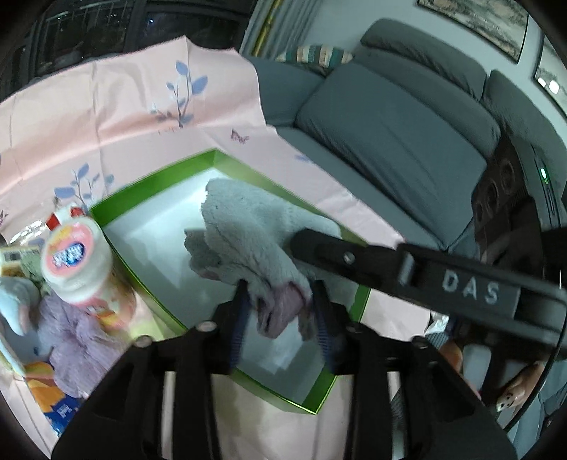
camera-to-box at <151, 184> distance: 22.3 cm
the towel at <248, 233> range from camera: 9.5 cm
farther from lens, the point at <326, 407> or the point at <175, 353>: The point at <326, 407>
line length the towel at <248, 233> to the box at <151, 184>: 20.0 cm
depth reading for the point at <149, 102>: 37.1 cm
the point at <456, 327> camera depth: 7.5 cm
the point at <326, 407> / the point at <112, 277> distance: 23.5 cm
